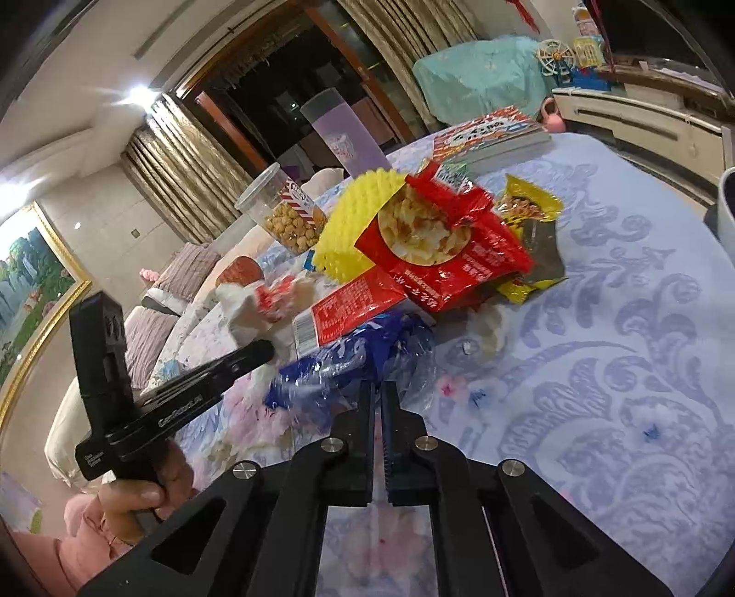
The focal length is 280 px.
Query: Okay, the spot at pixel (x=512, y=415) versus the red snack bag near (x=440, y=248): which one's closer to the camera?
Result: the spot at pixel (x=512, y=415)
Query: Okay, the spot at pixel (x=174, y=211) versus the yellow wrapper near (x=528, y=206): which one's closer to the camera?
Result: the yellow wrapper near (x=528, y=206)
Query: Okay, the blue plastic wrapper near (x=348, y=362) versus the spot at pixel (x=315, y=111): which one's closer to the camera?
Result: the blue plastic wrapper near (x=348, y=362)
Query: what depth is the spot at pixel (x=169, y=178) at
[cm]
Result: 205.2 centimeters
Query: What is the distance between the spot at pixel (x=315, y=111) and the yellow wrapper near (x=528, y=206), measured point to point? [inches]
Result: 12.7 inches
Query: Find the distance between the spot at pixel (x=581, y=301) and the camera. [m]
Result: 0.119 meters
